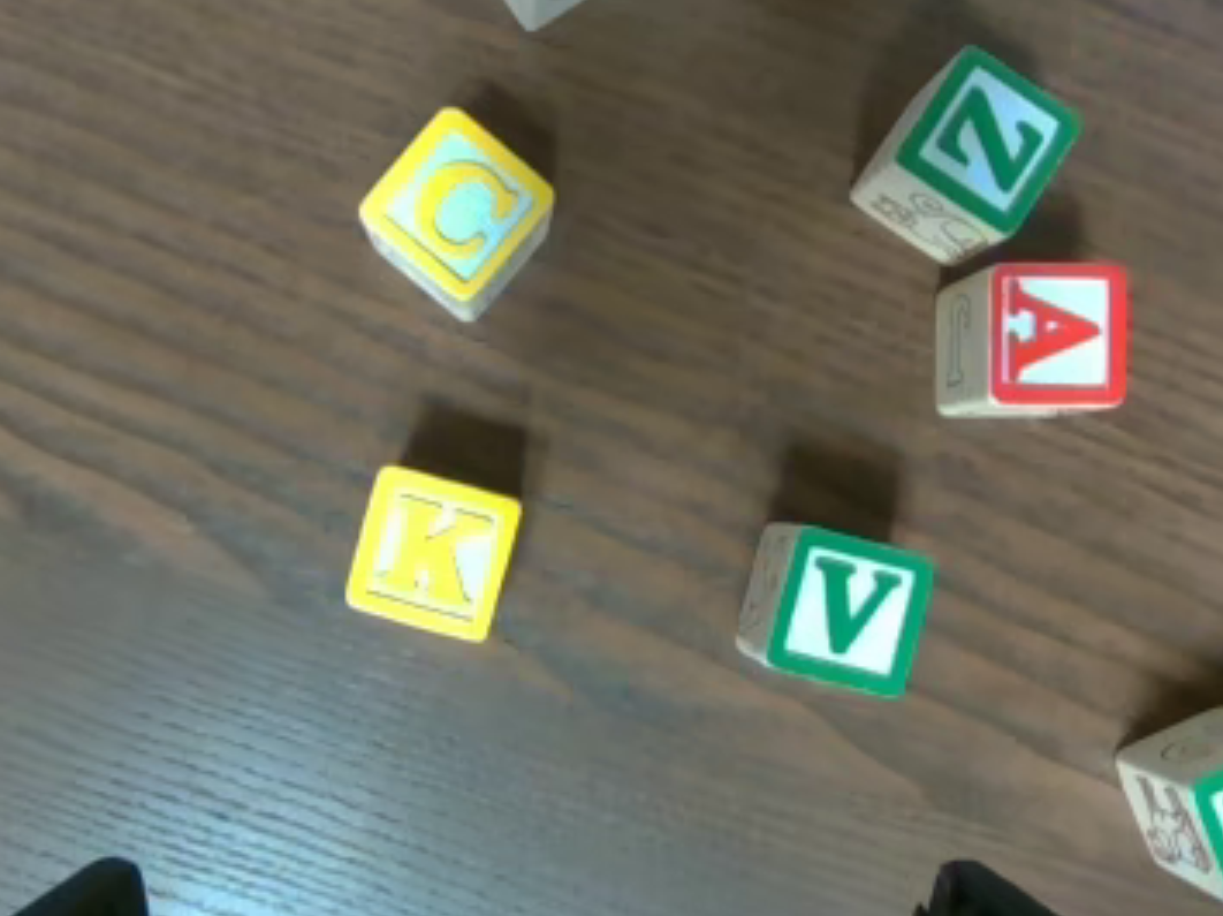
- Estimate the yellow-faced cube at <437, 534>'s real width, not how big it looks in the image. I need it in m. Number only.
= 0.030
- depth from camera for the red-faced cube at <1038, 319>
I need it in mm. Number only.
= 230
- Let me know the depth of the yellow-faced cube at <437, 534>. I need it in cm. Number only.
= 22.7
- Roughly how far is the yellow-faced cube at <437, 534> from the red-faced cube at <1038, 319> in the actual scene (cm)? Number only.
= 13.1
